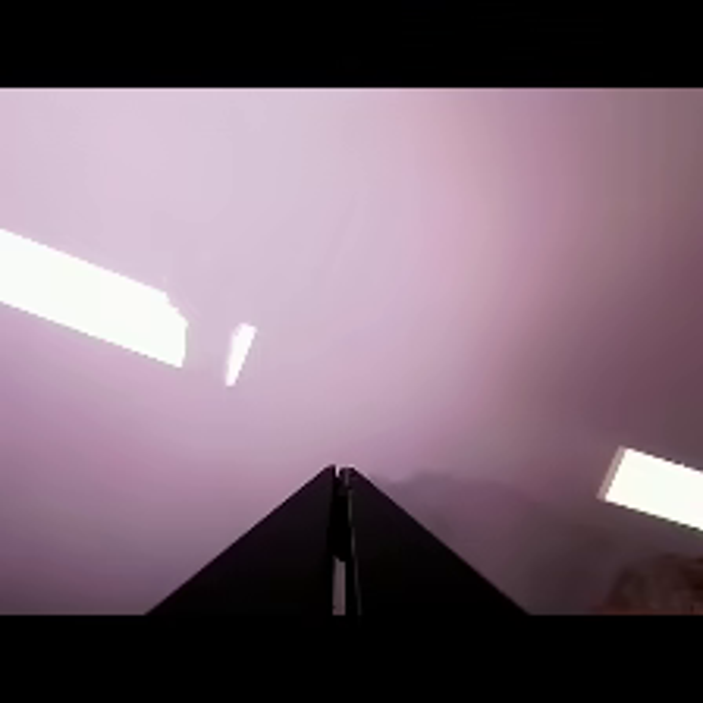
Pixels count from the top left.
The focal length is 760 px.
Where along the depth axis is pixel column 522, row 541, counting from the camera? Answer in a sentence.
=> Pixel column 522, row 541 is at a depth of 47.1 centimeters.
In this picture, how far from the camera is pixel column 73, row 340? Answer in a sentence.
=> Seen from the camera, pixel column 73, row 340 lies at a depth of 40.5 centimeters.
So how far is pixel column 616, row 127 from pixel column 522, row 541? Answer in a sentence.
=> From pixel column 616, row 127 to pixel column 522, row 541 it is 25.0 centimeters.
